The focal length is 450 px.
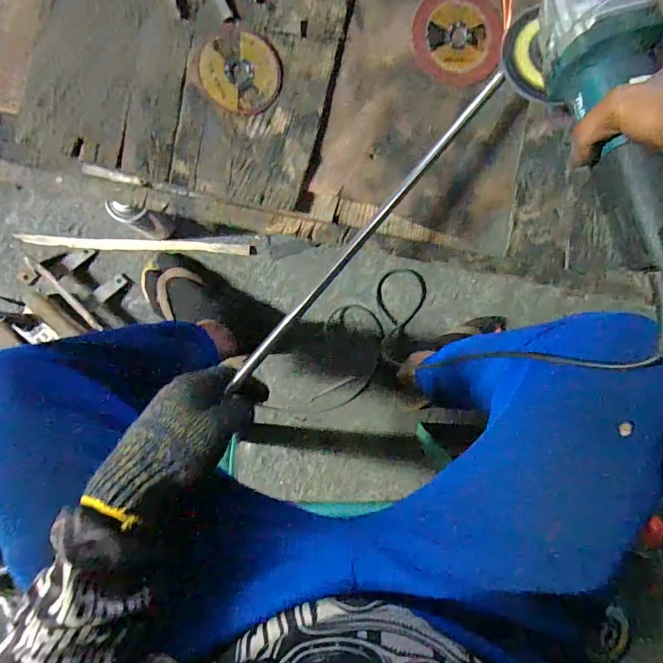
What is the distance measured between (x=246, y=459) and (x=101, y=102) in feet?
2.048

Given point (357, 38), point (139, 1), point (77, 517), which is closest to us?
point (77, 517)

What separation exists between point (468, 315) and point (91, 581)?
0.729 meters

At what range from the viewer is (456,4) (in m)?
0.433

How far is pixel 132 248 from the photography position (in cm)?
79.7

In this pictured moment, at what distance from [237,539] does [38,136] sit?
37.7 centimetres

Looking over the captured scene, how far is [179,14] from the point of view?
1.258 feet

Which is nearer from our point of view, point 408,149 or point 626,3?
point 626,3

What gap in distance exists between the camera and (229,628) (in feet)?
1.140

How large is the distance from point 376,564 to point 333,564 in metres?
0.038

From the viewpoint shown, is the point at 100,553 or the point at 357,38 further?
the point at 357,38

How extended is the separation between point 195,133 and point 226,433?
0.267m

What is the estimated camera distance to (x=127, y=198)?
418 mm

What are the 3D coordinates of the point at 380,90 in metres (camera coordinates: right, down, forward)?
(0.047, -0.234, 0.433)

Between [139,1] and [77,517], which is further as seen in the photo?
[139,1]

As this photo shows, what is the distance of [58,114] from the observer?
37.3cm

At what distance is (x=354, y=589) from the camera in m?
0.383

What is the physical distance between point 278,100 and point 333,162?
2.96 inches

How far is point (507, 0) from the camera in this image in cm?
42.5

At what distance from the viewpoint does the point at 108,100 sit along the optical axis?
381 mm

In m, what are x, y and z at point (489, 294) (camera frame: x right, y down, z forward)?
(0.304, -0.071, 0.859)

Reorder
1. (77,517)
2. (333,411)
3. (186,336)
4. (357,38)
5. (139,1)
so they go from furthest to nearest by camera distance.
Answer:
(333,411)
(186,336)
(357,38)
(139,1)
(77,517)

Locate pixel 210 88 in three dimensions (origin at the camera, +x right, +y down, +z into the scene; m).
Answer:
(-0.108, -0.217, 0.398)
